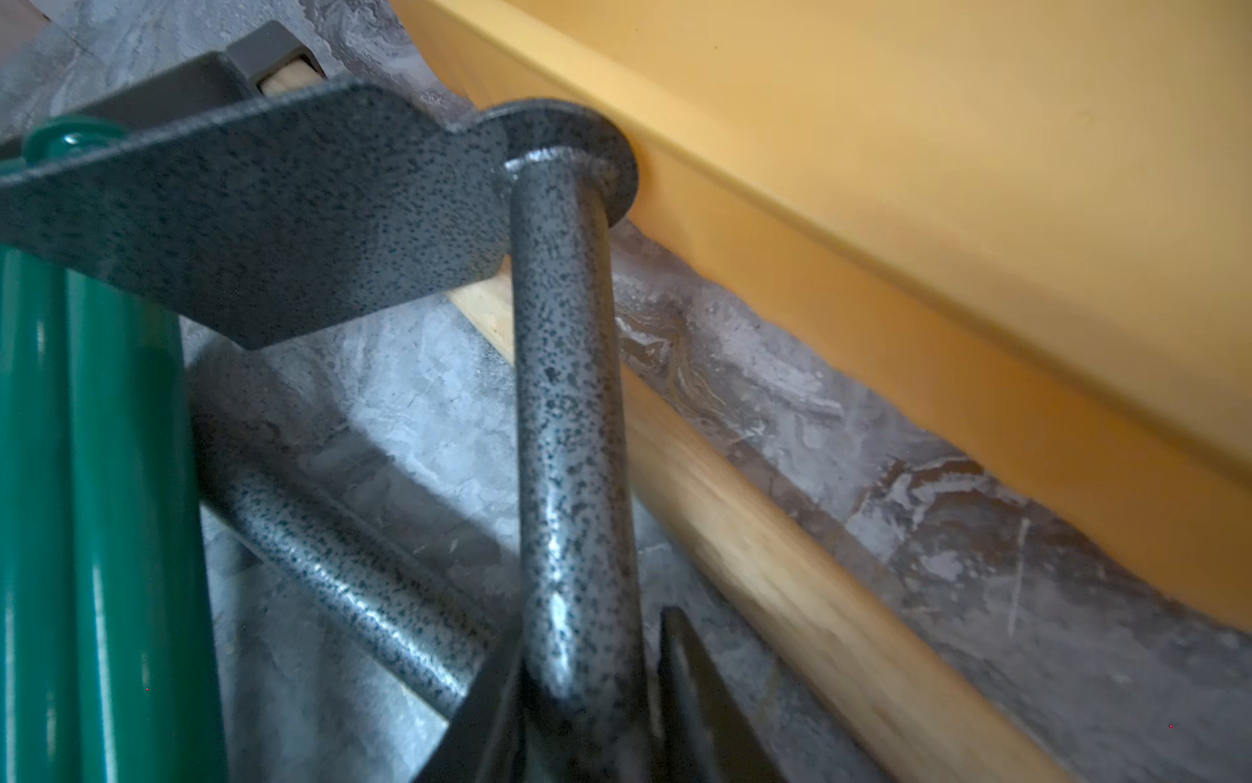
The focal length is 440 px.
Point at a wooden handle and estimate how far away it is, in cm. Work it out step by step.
Position in the image: (778, 556)
Edges: (775, 649), (847, 571)
Span in pixels = √((847 - 775)² + (649 - 571)²) = 106 px
True span ≈ 2.3 cm
Distance from the camera = focal length × true span / span in pixels = 440 × 2.3 / 106 = 9.5 cm
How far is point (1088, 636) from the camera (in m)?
0.098
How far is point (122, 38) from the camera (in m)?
0.295
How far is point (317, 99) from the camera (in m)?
0.082
